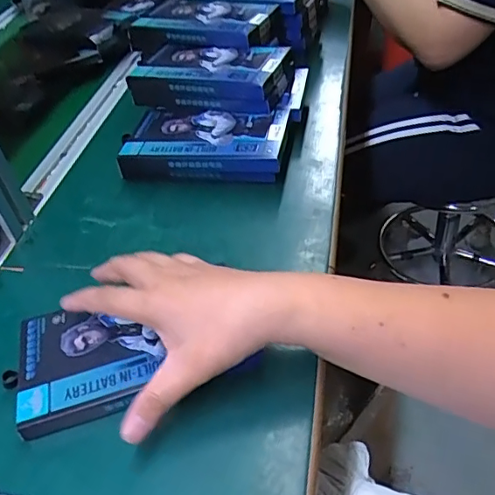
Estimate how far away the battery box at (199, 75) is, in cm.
59.4
